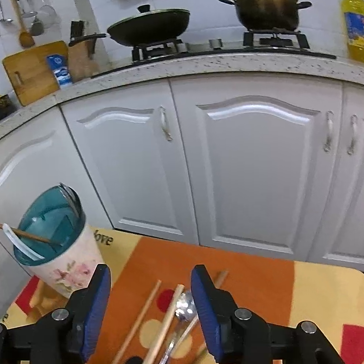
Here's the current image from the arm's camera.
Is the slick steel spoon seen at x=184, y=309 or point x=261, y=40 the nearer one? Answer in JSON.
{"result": "slick steel spoon seen at x=184, y=309"}
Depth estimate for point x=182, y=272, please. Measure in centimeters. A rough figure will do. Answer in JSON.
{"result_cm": 31}
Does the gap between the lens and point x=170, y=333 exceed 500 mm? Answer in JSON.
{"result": false}
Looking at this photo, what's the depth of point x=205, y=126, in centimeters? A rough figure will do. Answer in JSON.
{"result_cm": 60}
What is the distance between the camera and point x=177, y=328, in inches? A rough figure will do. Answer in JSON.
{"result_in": 9}
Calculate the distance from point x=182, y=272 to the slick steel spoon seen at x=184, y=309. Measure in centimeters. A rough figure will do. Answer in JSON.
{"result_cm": 6}
